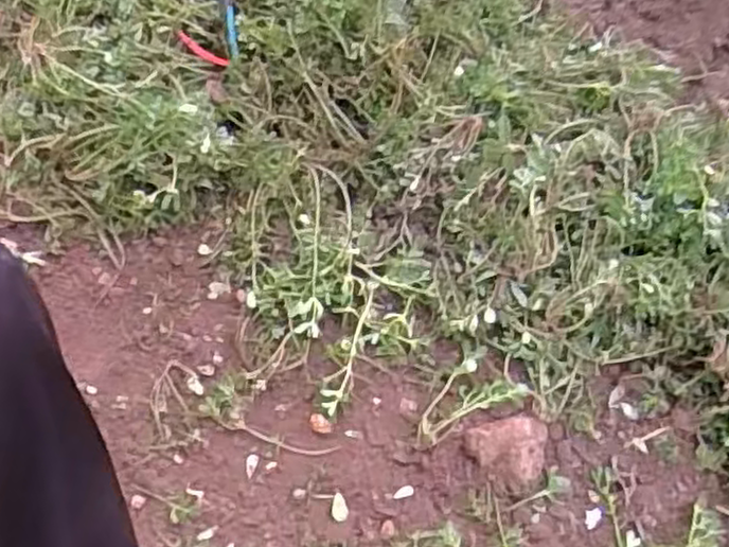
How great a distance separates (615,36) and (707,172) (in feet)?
0.777

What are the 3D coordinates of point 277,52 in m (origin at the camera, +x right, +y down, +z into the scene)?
(-0.089, -0.225, 0.781)

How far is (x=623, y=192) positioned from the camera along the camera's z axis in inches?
27.88

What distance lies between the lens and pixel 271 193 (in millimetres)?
753

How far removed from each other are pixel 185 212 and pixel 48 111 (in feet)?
0.633

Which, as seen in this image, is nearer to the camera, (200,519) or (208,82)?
(200,519)

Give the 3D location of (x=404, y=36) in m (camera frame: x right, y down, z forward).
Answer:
(0.041, -0.242, 0.784)

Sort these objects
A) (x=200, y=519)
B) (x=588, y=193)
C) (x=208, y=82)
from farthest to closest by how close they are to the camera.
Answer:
(x=208, y=82) > (x=588, y=193) > (x=200, y=519)

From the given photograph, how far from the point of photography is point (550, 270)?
729 mm

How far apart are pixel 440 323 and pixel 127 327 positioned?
0.984ft

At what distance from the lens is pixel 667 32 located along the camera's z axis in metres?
0.936

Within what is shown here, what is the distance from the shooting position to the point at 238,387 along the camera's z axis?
2.284ft

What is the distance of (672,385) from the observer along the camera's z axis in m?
0.688

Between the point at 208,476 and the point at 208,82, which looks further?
the point at 208,82

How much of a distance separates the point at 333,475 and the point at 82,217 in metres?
0.368

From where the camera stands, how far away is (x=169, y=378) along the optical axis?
27.51 inches

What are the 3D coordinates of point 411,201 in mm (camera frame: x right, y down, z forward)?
(46, -70, 754)

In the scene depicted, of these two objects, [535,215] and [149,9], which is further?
[149,9]

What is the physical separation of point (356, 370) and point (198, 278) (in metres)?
0.180

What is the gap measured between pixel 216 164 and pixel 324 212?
12.6cm

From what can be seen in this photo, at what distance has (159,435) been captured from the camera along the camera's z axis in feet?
2.229

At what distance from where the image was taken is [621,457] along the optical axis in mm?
672

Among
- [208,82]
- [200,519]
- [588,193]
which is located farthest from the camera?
[208,82]
